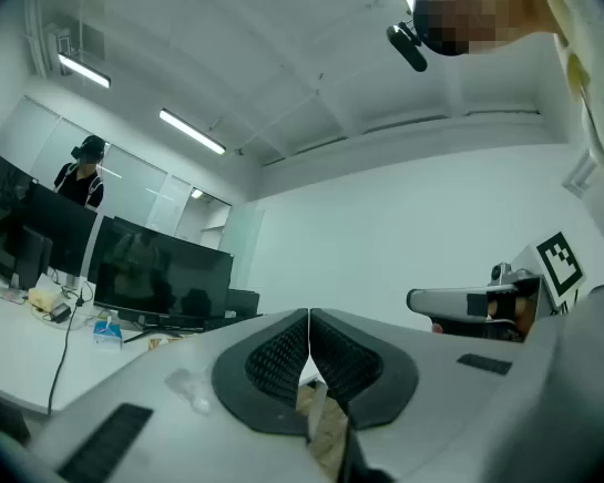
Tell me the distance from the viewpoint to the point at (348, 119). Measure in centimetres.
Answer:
It's about 202.9 centimetres away.
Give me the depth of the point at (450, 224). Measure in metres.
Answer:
Somewhere near 1.204 metres.
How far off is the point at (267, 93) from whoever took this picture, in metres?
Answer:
I'd say 1.953 metres.
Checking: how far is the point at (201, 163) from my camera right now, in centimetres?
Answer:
Close to 272.9 centimetres.
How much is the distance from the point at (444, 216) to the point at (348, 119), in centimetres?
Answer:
Roughly 187.0 centimetres in a straight line.
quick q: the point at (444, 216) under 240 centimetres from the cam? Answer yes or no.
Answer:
yes
